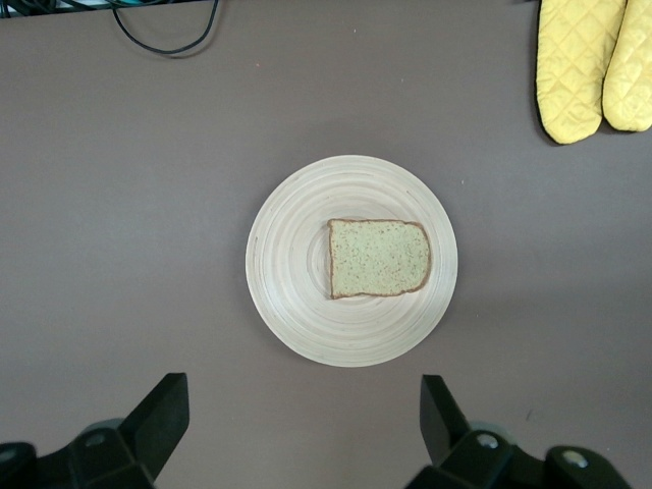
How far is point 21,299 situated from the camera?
23.21 inches

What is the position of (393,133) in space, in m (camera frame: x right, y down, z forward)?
(0.099, -0.176, 0.605)

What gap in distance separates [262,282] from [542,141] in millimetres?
480

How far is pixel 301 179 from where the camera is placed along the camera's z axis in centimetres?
57.0

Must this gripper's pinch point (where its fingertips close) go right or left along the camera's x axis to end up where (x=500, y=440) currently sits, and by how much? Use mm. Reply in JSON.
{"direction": "right", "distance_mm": 56}

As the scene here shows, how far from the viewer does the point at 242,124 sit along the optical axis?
0.595 m

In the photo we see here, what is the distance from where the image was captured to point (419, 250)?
1.874ft

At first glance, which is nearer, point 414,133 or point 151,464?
point 151,464

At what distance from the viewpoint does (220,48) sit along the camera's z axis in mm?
590

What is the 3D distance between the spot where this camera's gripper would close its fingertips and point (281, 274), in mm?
424

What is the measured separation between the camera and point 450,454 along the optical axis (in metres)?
0.102

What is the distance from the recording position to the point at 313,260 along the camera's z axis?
1.953 ft

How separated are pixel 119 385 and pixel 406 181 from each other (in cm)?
53.1

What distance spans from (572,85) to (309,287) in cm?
49.9

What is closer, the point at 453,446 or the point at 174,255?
the point at 453,446

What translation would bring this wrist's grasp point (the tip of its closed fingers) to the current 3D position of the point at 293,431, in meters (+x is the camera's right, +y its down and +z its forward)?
(-0.044, 0.221, 0.445)

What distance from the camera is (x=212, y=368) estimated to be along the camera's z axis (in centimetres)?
60.3

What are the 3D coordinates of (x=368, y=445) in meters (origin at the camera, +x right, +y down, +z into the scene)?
(0.061, 0.307, 0.613)

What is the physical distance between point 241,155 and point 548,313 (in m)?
0.534

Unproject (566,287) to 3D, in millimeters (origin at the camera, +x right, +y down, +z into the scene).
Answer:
(372, 61, 614)

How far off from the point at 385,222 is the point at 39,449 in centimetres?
62.5

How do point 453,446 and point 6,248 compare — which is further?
point 6,248

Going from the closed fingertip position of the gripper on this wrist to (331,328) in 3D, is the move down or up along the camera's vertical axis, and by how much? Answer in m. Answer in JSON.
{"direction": "down", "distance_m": 0.057}

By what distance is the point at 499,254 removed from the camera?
0.612 m

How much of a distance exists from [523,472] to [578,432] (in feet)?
2.190
